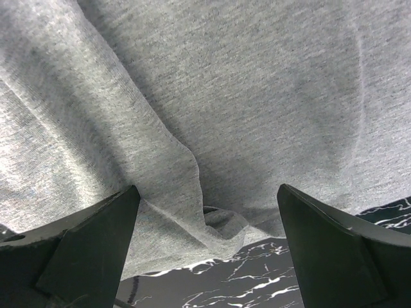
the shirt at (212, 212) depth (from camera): 15.8 centimetres
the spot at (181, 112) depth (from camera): 12.2 centimetres
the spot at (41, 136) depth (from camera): 11.6 centimetres
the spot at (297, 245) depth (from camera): 11.4 centimetres
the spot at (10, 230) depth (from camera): 15.3 centimetres
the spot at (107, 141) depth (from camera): 12.3 centimetres
